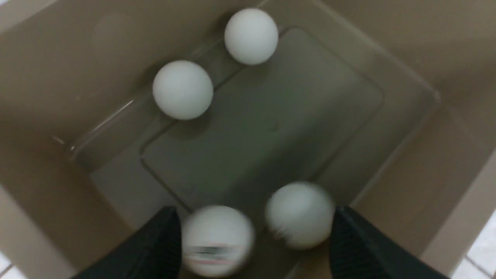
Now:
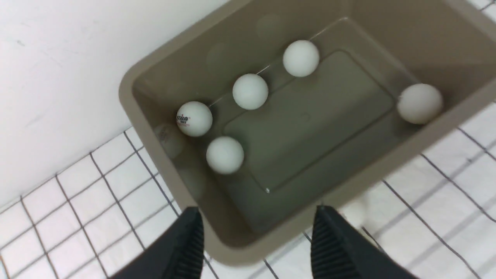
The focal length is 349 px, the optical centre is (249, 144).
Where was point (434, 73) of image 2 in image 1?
[425, 54]
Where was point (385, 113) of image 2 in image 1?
[375, 110]
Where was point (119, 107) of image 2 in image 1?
out of view
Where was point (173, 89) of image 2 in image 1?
[37, 93]
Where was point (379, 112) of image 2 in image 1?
[367, 110]
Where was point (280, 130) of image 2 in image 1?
[236, 149]
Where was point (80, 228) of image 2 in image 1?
out of view
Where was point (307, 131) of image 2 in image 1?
[278, 146]
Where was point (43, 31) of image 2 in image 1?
out of view
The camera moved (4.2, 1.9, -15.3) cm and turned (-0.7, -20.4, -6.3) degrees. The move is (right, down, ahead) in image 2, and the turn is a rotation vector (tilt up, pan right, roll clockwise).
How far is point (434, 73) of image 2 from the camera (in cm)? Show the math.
Match in image 1: (425, 54)
Lens distortion: small
Without the rotation = (425, 54) rotated by (0.7, 20.4, 6.3) degrees = (640, 54)
Disparity in x = 640 - 434 = 206 px
Pixels from centre = 640 - 249 = 391 px
Depth = (focal length × move right - pixels from centre × move ahead) / disparity = (349 × 4.2 - 391 × (-15.3)) / 206 = (1465.8 - (-5982.3)) / 206 = 7448.1 / 206 = 36.2 cm
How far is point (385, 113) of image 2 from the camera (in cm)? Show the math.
Match in image 1: (375, 110)
Lens distortion: small
Without the rotation = (375, 110) rotated by (0.7, 20.4, 6.3) degrees = (549, 122)
Disparity in x = 549 - 385 = 164 px
Pixels from centre = 549 - 249 = 300 px
Depth = (focal length × move right - pixels from centre × move ahead) / disparity = (349 × 4.2 - 300 × (-15.3)) / 164 = (1465.8 - (-4590)) / 164 = 6055.8 / 164 = 36.9 cm
